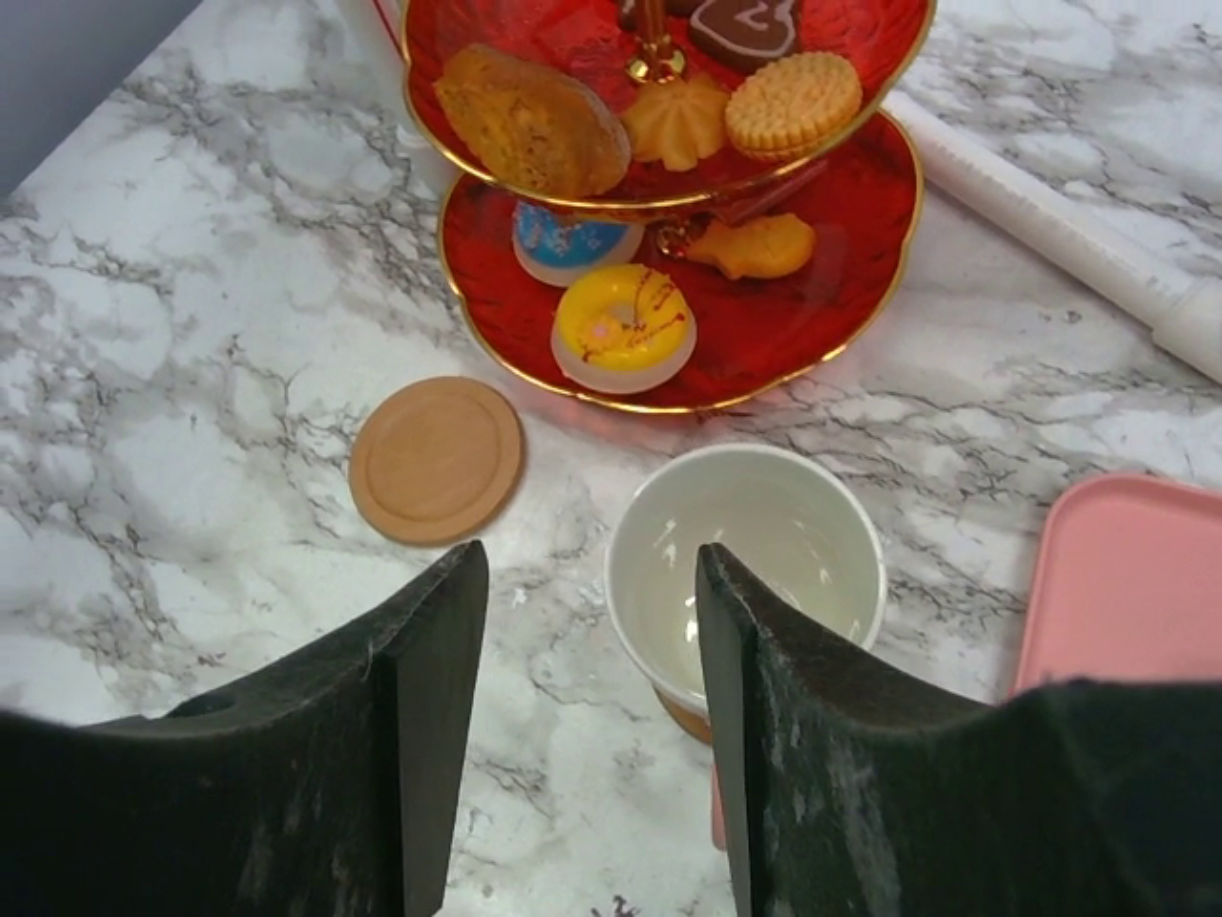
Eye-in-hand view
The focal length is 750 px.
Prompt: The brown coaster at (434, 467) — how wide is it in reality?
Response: 8.8 cm

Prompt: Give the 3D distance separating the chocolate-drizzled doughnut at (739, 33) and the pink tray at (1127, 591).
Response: 26.8 cm

